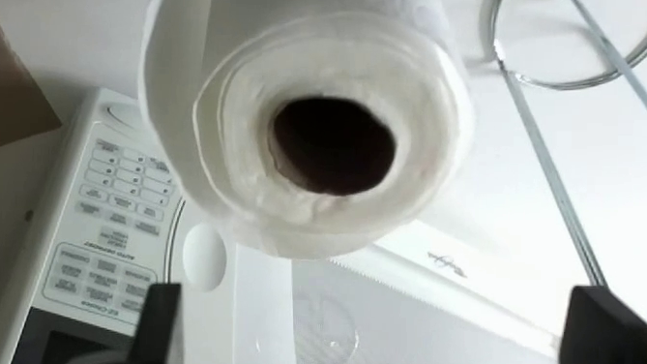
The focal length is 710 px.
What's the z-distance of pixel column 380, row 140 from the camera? 25.4 cm.
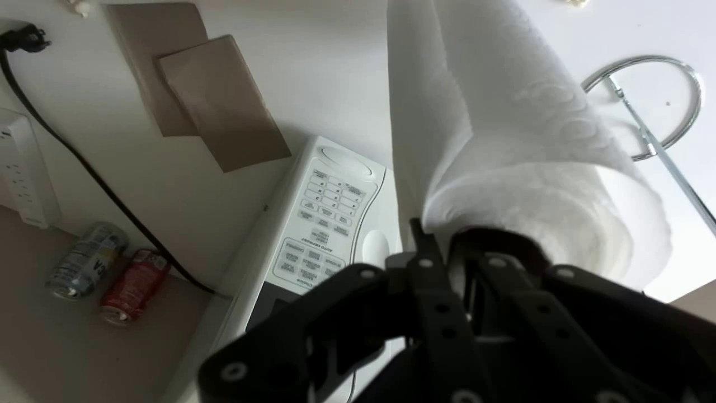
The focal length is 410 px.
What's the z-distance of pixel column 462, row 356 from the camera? 7.9 cm.
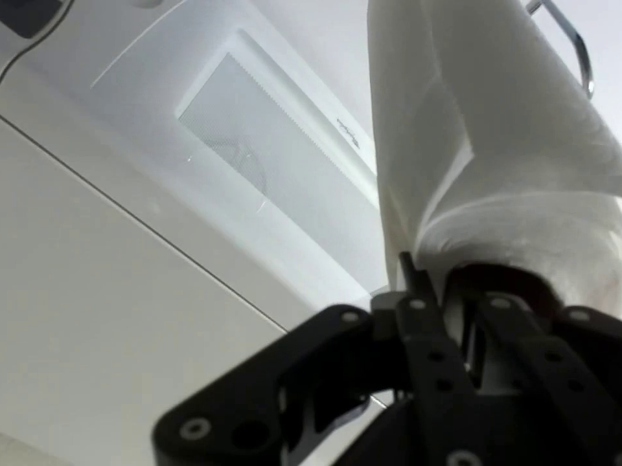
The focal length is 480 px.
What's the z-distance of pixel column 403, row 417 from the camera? 8.7 cm.
